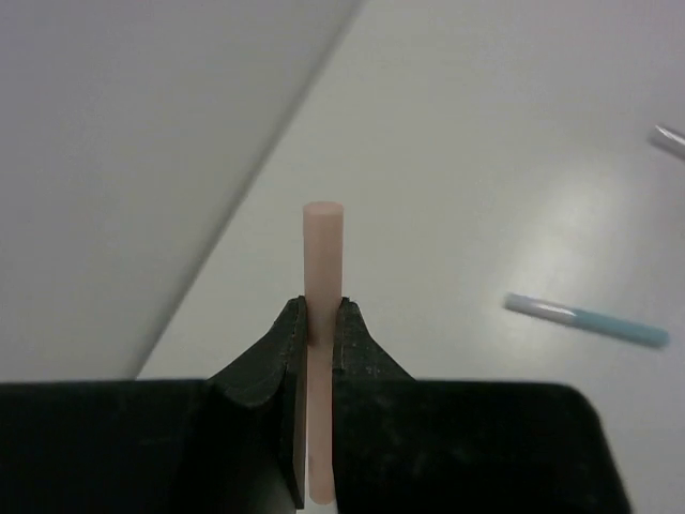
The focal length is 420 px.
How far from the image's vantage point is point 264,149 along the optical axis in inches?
19.42

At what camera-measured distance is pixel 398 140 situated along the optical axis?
0.447 meters

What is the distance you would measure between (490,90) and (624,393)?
30.8cm

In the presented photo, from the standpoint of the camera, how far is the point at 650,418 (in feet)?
1.055

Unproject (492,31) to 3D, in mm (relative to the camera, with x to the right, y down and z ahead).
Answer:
(158, -244, 449)

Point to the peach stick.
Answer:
(323,241)

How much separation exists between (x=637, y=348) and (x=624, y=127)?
0.659 feet

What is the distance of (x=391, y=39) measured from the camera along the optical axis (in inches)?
19.02

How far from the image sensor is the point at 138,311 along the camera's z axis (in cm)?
43.8

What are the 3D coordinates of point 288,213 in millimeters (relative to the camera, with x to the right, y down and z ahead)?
(-64, -48, 462)

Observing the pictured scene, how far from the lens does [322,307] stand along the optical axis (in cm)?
13.1

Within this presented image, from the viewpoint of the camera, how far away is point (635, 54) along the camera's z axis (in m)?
0.400

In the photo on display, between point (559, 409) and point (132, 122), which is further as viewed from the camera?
point (132, 122)

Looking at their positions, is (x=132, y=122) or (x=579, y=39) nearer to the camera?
(x=132, y=122)

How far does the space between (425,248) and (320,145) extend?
172mm

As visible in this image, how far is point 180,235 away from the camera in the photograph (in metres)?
0.445

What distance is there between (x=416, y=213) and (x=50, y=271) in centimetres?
32.9

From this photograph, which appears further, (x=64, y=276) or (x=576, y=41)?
(x=576, y=41)
